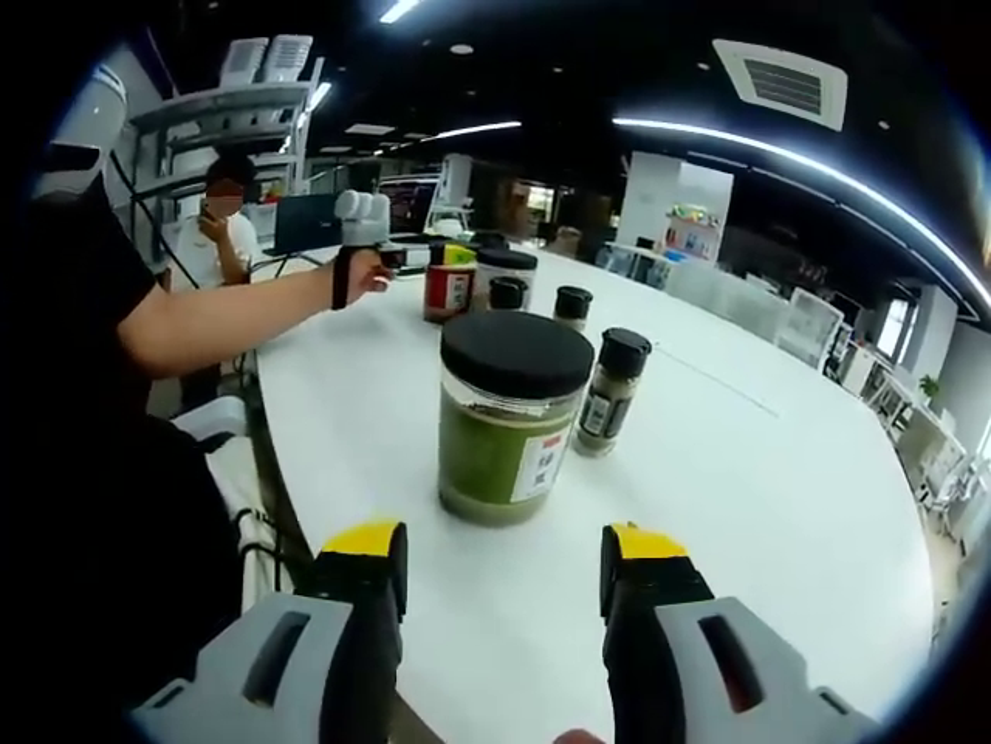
(1) Hey, how wide's the jar at x=517, y=368 in inches?
Solution: Around 2.8 in.
(2) Guess how far the jar at x=517, y=368 is from the lens. Measure in inches.
Solution: Around 5.8 in.
(3) Give me the longest visible dimension of the jar at x=517, y=368. Measure in inches.
Solution: Around 5.2 in.
